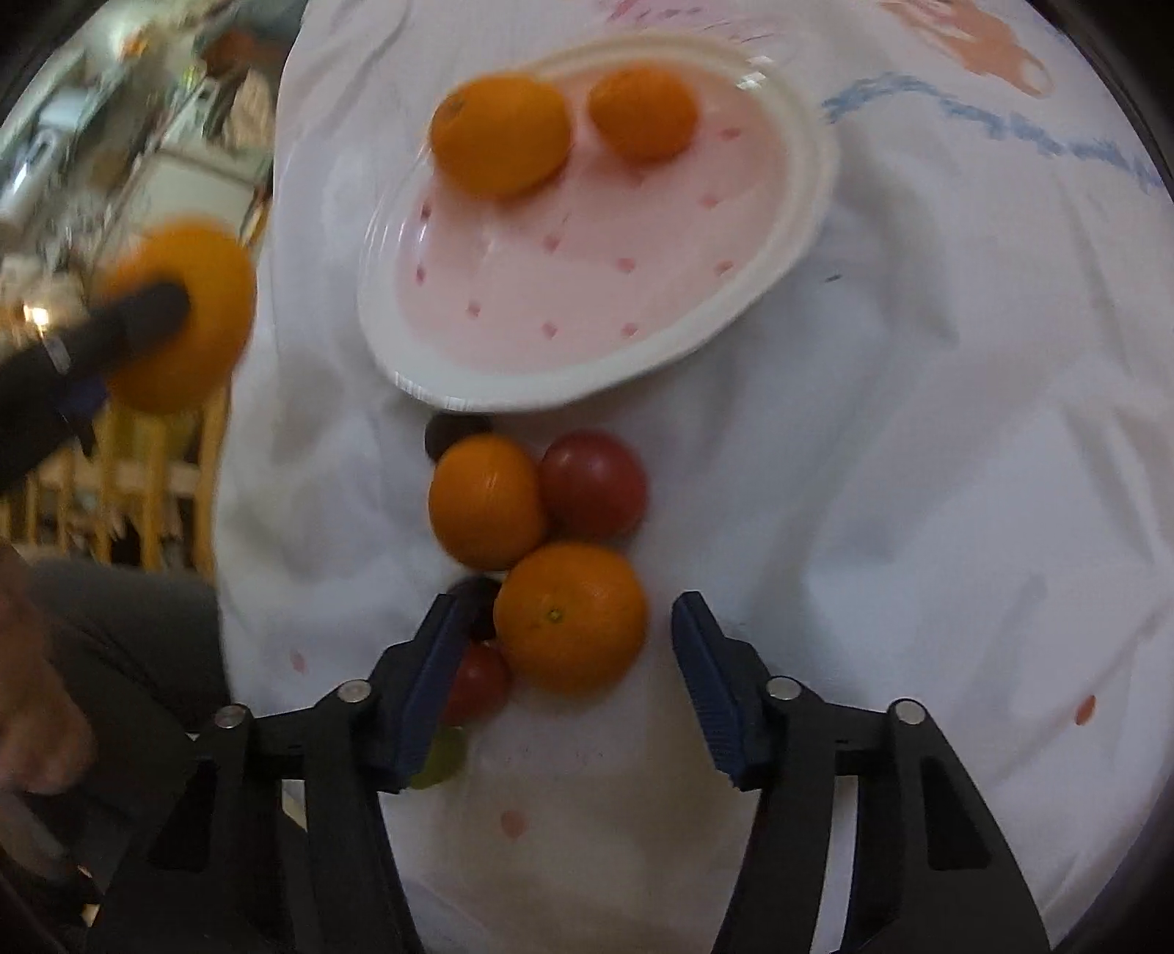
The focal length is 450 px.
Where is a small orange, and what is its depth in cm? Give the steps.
Pixel: (572, 607)
Endpoints: (494, 618), (646, 618)
Size in pixels = 646 - 494 = 152 px
Physical size ≈ 4.2 cm
Depth = focal length × physical size / size in pixels = 450 × 4.2 / 152 = 12.4 cm
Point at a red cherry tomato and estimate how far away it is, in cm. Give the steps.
Pixel: (593, 481)
Endpoints: (584, 430), (603, 538)
Size in pixels = √((603 - 584)² + (538 - 430)²) = 110 px
Physical size ≈ 3.1 cm
Depth = focal length × physical size / size in pixels = 450 × 3.1 / 110 = 12.7 cm
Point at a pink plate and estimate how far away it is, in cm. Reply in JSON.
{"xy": [544, 299], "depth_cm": 15.9}
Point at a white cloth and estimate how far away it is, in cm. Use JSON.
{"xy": [915, 472], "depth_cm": 8.8}
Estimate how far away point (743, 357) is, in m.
0.12
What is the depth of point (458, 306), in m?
0.17
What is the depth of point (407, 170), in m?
0.19
